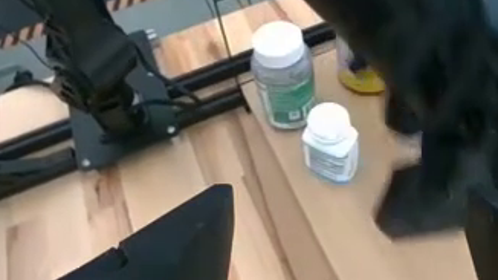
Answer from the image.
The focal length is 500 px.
Prompt: If a loop walks image rows from top to bottom, which of the white cap at pixel (275, 43) or the bottle at pixel (330, 136) does it hit first?
Response: The white cap

Prompt: If objects in the photo were listed from top to bottom, which of the white cap at pixel (275, 43) or the bottle at pixel (330, 136) would come later?
Response: The bottle

